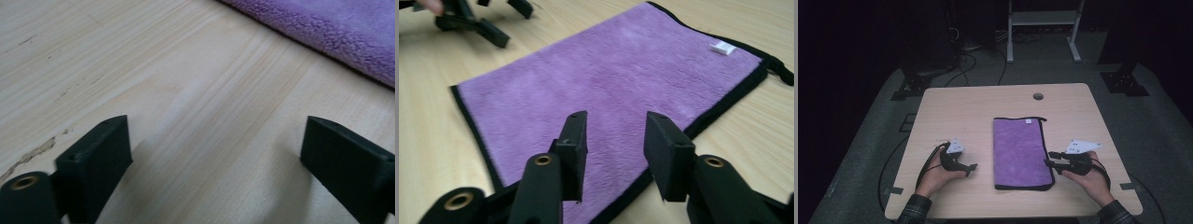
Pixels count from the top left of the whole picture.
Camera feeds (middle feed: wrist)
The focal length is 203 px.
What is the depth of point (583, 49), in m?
0.254
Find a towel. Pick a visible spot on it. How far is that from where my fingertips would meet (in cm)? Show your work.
Where the fingertips would meet: pixel (612, 123), depth: about 11.2 cm
Towel: pixel (609, 79), depth: about 22.8 cm
Forward = object depth - fingertip depth = 22.8 - 11.2 = 11.6 cm
Right of the fingertips: about 0.6 cm
Down from the fingertips: about -4.3 cm
Total distance = sqrt(forward^2 + right^2 + down^2) = sqrt(11.6^2 + 0.6^2 + (-4.3)^2) = 12.4 cm
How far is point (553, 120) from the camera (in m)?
0.200
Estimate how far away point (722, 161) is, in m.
0.068
